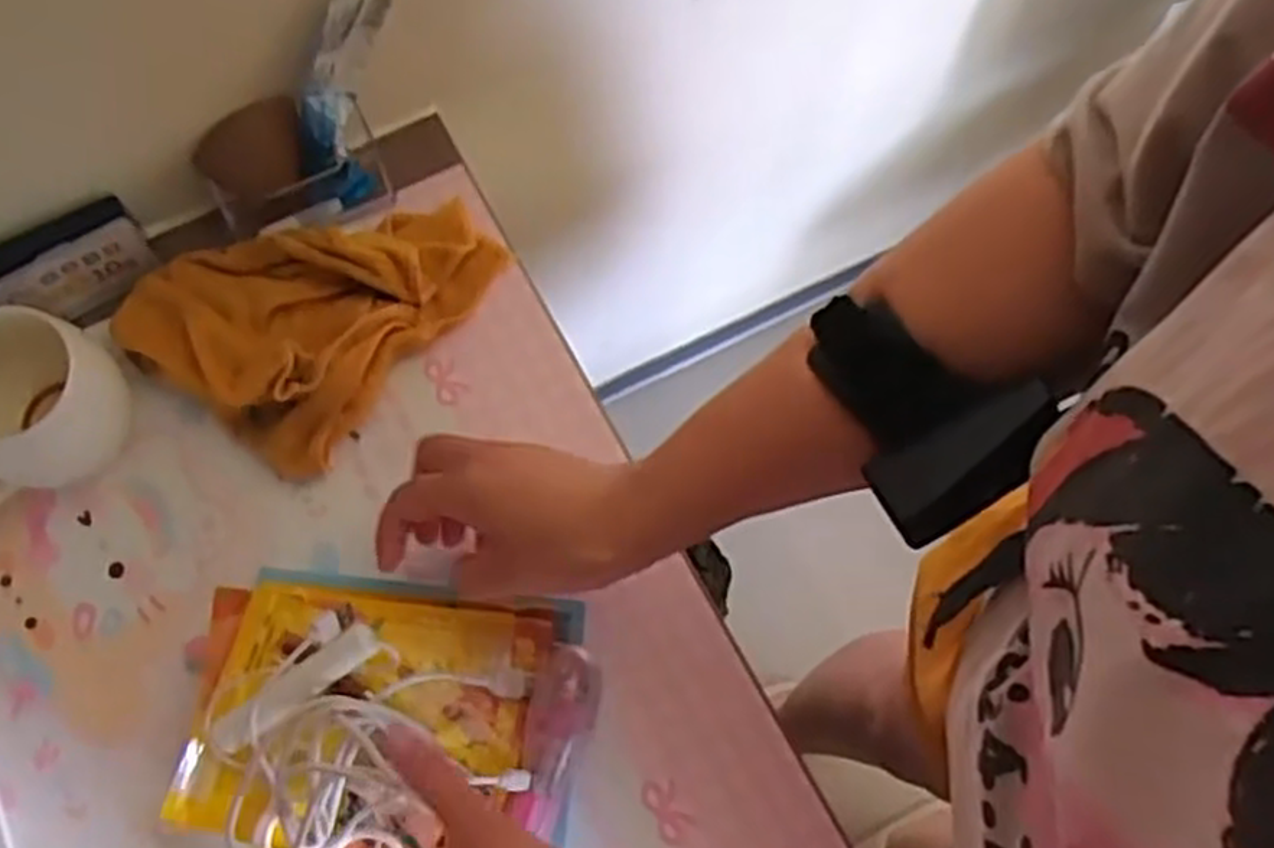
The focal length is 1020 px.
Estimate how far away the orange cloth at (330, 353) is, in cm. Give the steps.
Edges: (459, 199), (236, 436)
Real size ≈ 19.5 cm
Apparent size = √((459 − 236)² + (436 − 199)²) = 325 px
Distance from the camera = focal length × real size / apparent size = 1020 × 19.5 / 325 = 61.2 cm
